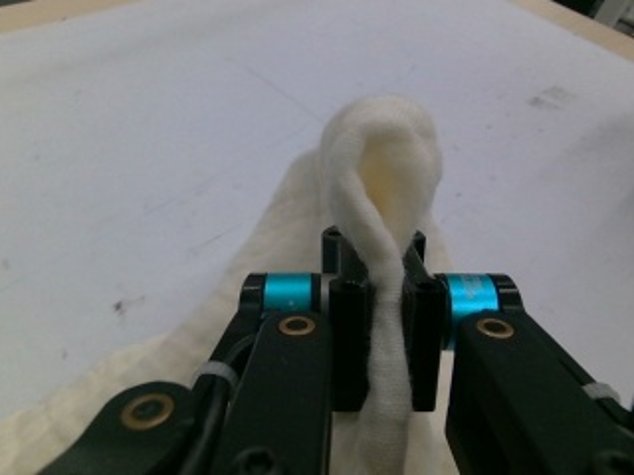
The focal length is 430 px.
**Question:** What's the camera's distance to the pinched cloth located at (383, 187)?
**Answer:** 0.103 m

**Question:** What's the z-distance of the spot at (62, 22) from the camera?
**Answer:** 0.327 m

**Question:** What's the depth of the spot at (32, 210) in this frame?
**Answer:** 0.217 m

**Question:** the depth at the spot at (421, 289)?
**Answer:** 0.083 m

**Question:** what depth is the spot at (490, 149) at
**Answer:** 0.295 m

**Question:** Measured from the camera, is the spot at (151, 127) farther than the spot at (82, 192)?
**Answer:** yes

